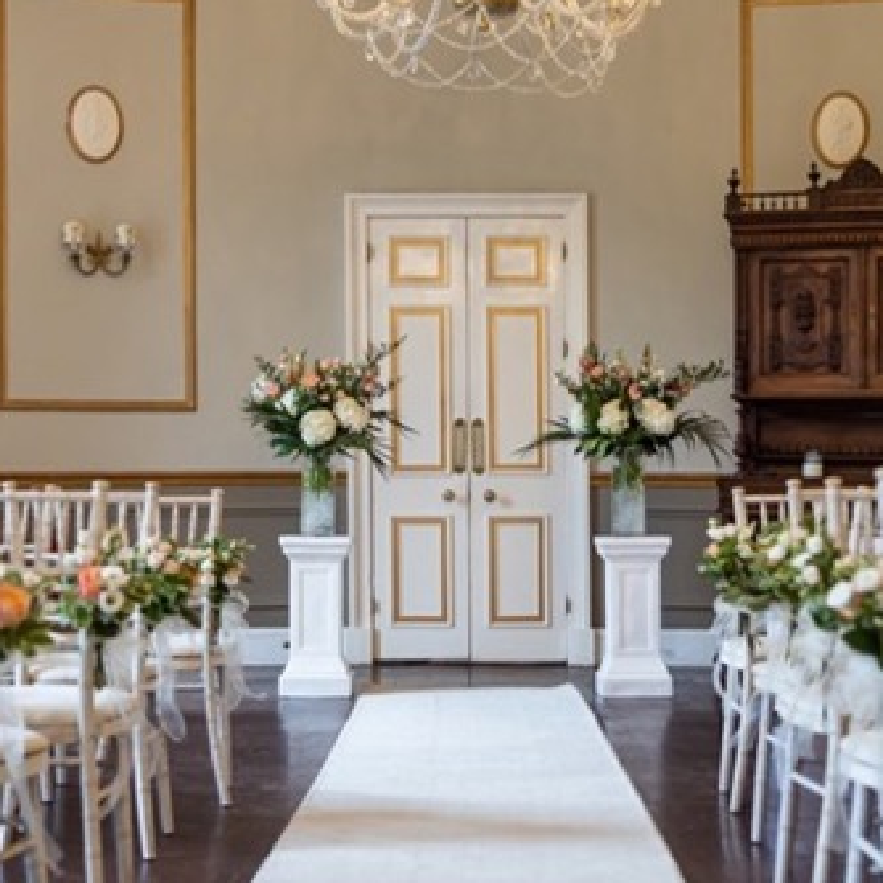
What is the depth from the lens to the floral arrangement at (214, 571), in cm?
655.5
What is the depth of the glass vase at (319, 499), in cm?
1017.2
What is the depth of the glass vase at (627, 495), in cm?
1023.4
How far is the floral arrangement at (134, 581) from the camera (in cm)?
505.1
